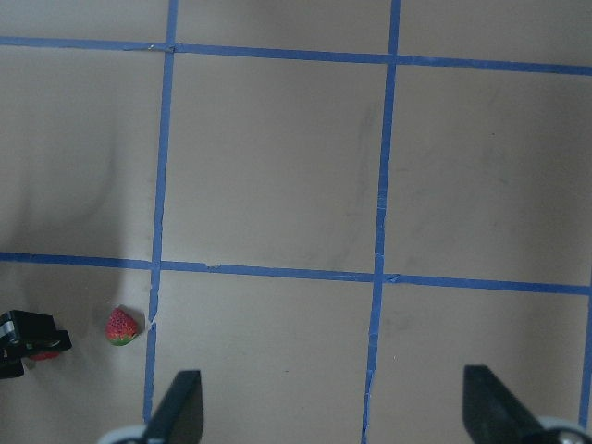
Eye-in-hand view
Compute the depth of pixel [21, 393] in camera coordinates. Answer in a sentence. The camera is separated from pixel [21, 393] by 47.8 cm.
the depth at pixel [111, 172]? Answer in a sentence. Pixel [111, 172] is at a depth of 46.9 cm.
Which is more close to camera, pixel [213, 65] or pixel [14, 314]? Answer in a sentence. Comparing how far pixel [213, 65] and pixel [14, 314] are from the camera, the nearer is pixel [14, 314].
